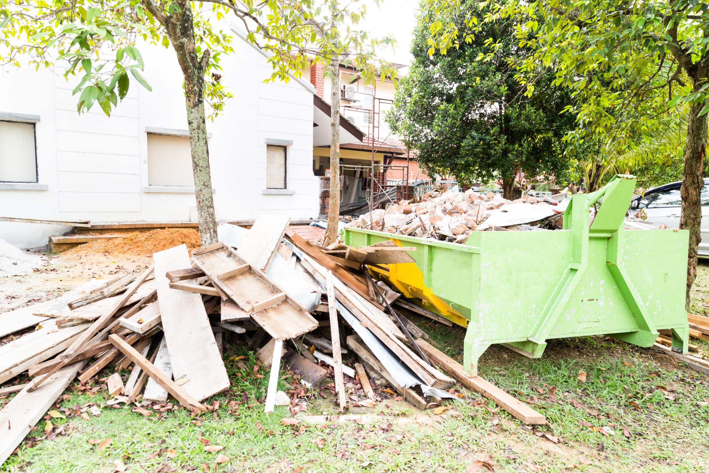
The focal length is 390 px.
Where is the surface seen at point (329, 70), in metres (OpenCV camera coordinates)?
(-0.35, -2.33, 5.55)

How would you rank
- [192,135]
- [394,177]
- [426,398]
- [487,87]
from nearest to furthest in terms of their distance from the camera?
1. [426,398]
2. [192,135]
3. [487,87]
4. [394,177]

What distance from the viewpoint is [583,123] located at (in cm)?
775

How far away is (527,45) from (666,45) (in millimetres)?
4707

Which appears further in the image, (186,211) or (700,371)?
(186,211)

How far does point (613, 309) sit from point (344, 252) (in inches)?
111

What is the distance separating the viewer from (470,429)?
9.34 feet

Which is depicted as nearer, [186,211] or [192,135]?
[192,135]

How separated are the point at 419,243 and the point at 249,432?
8.16 ft

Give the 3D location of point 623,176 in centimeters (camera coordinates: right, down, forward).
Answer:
(230, -52, 336)

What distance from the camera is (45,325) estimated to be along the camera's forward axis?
412 cm

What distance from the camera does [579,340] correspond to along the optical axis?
437 centimetres

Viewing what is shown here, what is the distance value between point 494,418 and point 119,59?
342cm

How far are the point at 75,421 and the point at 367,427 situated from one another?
2077 millimetres

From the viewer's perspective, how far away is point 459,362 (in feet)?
13.0

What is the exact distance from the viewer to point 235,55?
1043cm

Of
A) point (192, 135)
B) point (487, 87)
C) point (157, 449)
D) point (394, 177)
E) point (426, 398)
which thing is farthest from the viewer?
point (394, 177)

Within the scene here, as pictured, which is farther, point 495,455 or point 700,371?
point 700,371

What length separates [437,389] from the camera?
10.5 ft

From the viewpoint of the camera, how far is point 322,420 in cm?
290

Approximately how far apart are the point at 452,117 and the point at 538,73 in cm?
383

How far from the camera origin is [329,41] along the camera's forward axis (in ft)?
18.0

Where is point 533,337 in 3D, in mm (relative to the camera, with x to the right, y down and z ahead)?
(1537, 869, 3385)
